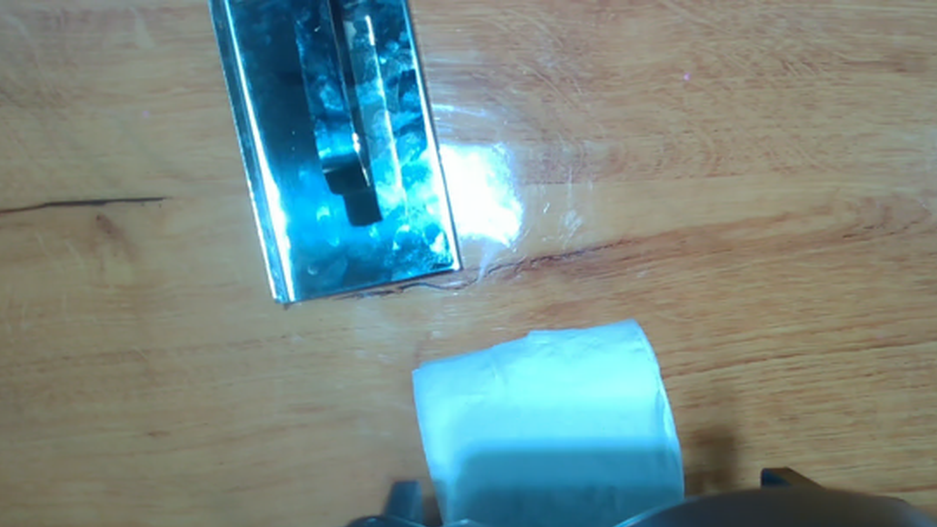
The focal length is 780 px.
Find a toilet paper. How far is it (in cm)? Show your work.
Pixel: (548, 434)
Opposite edges: (430, 471), (669, 406)
Apparent span = √((669 − 430)² + (471 − 406)²) = 248 px
True span ≈ 10.7 cm
Depth = focal length × true span ÷ apparent span = 780 × 10.7 ÷ 248 = 33.7 cm
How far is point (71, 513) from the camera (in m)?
0.43
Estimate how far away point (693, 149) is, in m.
0.42
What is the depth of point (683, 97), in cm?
42.5
